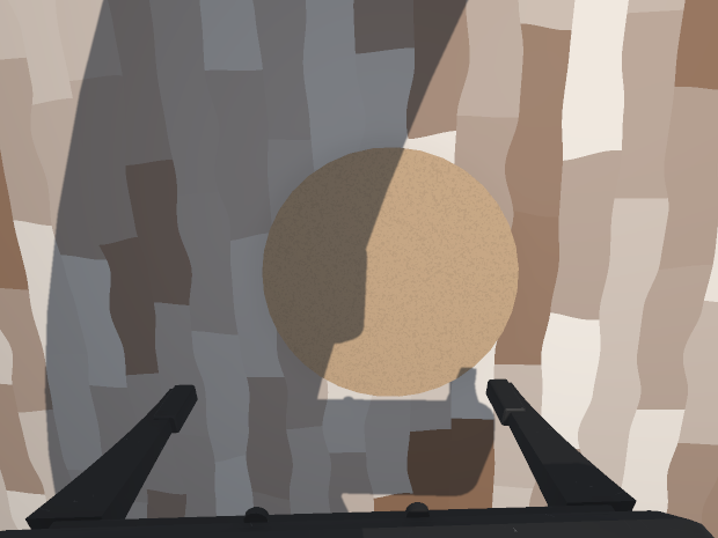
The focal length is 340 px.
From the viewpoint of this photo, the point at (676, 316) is 5 inches away.
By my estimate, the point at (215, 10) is 5 inches from the camera.
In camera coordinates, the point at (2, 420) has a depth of 7 inches.
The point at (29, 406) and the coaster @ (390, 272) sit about 8 inches from each other.
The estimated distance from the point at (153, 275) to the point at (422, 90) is 5 inches.
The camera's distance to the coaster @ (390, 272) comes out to 5 inches.
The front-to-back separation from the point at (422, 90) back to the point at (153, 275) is 1 inch.
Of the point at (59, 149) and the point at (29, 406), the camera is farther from the point at (29, 406).
